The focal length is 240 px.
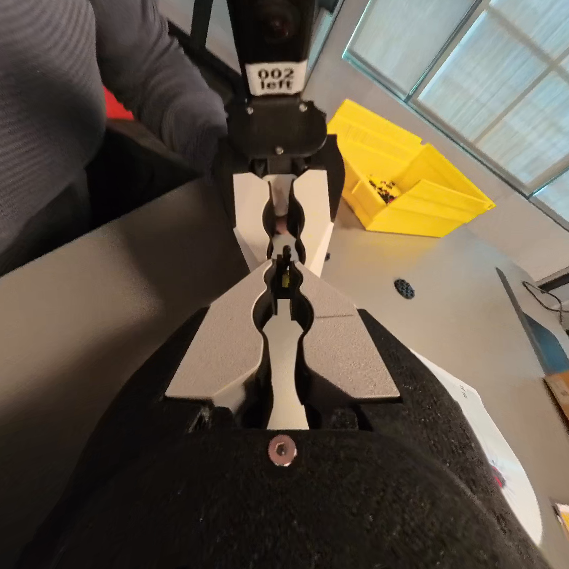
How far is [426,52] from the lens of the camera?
6.594ft

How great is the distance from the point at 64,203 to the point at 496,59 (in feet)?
10.07

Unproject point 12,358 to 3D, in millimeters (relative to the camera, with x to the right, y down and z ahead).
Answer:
(-138, 38, 121)

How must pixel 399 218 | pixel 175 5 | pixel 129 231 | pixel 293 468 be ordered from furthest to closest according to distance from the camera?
pixel 175 5 → pixel 399 218 → pixel 129 231 → pixel 293 468

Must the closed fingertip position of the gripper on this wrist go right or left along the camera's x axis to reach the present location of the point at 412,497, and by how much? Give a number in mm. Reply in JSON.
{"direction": "right", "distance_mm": 24}

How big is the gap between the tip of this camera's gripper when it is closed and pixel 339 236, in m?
0.21

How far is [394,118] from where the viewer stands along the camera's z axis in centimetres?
227.6

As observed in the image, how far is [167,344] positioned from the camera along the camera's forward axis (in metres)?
0.08

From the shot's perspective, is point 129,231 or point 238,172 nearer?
point 238,172

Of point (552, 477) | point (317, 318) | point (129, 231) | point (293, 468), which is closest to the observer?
point (293, 468)

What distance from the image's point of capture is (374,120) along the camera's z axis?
43.8cm

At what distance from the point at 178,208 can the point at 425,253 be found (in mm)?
417

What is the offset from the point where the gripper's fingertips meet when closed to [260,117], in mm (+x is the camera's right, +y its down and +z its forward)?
(-17, -109, 22)

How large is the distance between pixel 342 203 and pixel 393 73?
8.632ft

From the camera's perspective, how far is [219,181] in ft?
0.55

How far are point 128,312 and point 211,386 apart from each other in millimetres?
123

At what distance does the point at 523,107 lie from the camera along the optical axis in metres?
2.03

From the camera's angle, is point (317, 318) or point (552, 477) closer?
point (317, 318)

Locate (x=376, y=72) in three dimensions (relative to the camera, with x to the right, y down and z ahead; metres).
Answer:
(0.837, -1.939, 2.180)

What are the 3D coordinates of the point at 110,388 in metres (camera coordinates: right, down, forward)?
(-0.096, 0.057, 0.132)

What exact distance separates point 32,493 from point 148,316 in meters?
0.09

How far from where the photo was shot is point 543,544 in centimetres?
19.9

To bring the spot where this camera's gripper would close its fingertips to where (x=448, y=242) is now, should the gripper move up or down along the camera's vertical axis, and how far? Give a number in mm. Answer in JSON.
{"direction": "up", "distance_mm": 79}

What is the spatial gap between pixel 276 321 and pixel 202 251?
0.299 ft

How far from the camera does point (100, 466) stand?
5.1 cm

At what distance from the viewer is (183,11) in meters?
2.10
